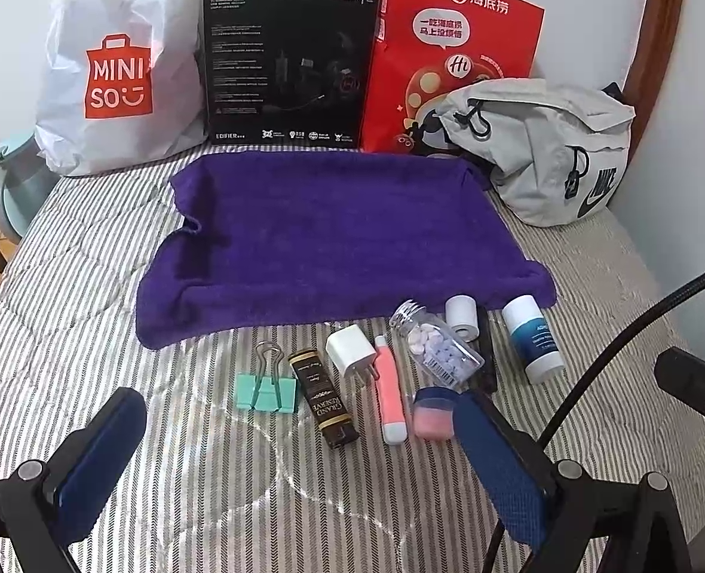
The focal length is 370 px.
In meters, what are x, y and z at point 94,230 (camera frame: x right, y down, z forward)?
(-0.286, -0.063, 0.332)

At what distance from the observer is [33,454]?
0.177 meters

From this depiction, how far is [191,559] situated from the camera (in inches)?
6.59

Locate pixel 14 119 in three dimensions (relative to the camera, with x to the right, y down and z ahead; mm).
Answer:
(-588, -308, 390)

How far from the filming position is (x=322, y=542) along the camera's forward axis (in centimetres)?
19.3

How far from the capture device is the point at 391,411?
0.252 m

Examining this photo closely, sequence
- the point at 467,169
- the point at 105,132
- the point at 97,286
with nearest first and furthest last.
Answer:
the point at 97,286 → the point at 105,132 → the point at 467,169

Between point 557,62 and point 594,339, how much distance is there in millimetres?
502

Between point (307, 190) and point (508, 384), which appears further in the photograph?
point (307, 190)

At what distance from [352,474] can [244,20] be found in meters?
0.471

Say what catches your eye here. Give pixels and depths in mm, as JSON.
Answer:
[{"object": "blue lid", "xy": [434, 395], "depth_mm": 256}]

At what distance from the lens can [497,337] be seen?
0.324 meters

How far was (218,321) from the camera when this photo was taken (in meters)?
0.278

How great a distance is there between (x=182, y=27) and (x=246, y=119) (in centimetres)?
16.0

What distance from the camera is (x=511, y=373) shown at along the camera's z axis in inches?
11.84

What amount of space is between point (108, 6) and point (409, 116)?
0.402 metres

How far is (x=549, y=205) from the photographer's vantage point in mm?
414

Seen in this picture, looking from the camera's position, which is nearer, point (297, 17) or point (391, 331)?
point (391, 331)
